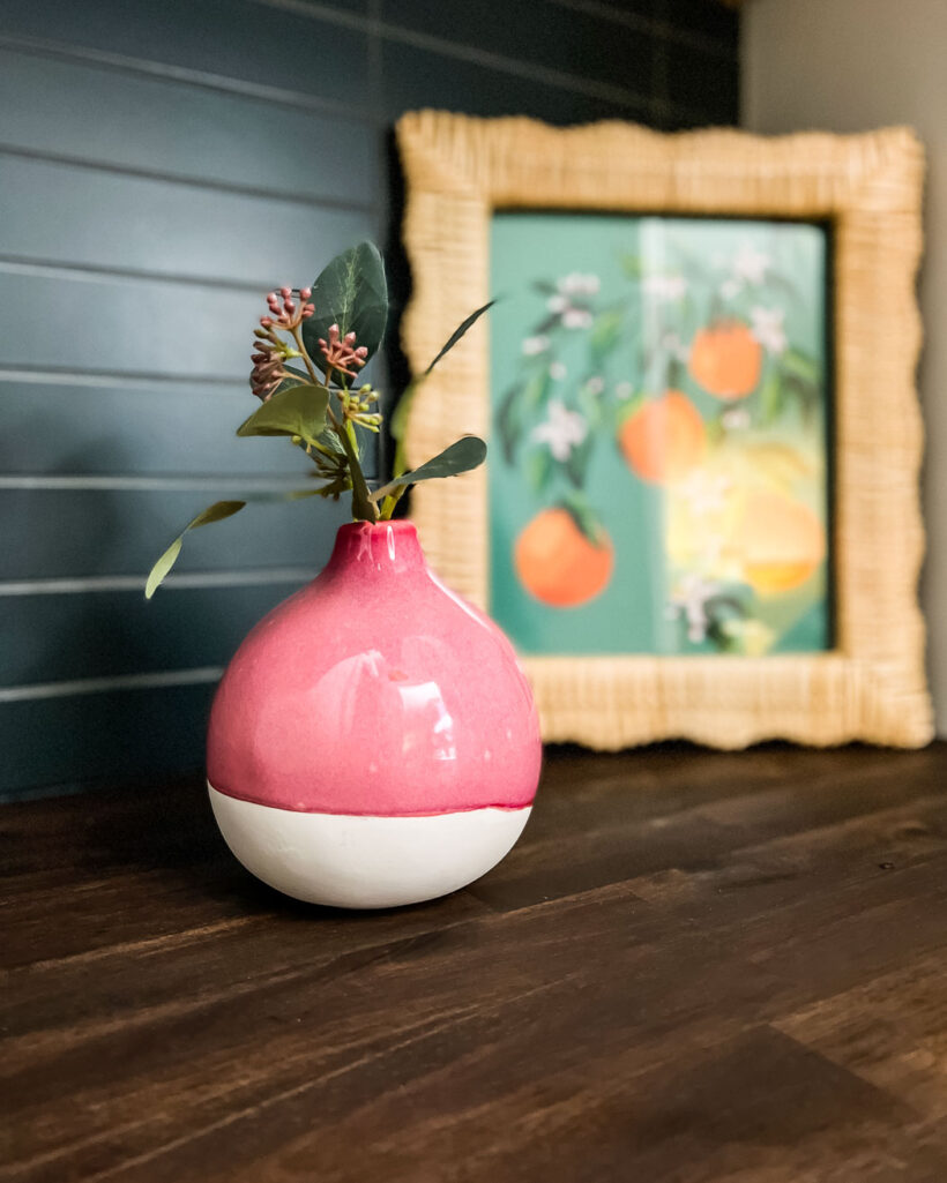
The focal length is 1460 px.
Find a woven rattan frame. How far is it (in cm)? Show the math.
Position in the image: (862, 405)
Opposite edges: (573, 130), (843, 741)
Size in the image = √((843 − 573)² + (741 − 130)²) = 668 px
True size ≈ 33.0 cm
Distance from the camera = focal length × true size / size in the image = 1460 × 33.0 / 668 = 72.1 cm
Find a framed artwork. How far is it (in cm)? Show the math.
Position in the image: (677, 419)
Opposite edges: (582, 130), (782, 736)
Size in the image = √((782 − 582)² + (736 − 130)²) = 638 px
True size ≈ 31.7 cm
Distance from the camera = focal length × true size / size in the image = 1460 × 31.7 / 638 = 72.5 cm
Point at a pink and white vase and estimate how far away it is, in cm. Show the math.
Position in the image: (374, 735)
Opposite edges: (352, 905), (399, 522)
Size in the image = √((399 − 352)² + (905 − 522)²) = 386 px
True size ≈ 13.8 cm
Distance from the camera = focal length × true size / size in the image = 1460 × 13.8 / 386 = 52.2 cm
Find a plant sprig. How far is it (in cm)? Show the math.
Position in the image: (329, 391)
Opposite edges: (148, 598), (375, 246)
Size in the image = √((375 − 148)² + (598 − 246)²) = 419 px
True size ≈ 15.6 cm
Distance from the camera = focal length × true size / size in the image = 1460 × 15.6 / 419 = 54.4 cm
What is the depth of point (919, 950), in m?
0.513
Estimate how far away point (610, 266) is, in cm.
72.6
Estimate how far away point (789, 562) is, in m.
0.734
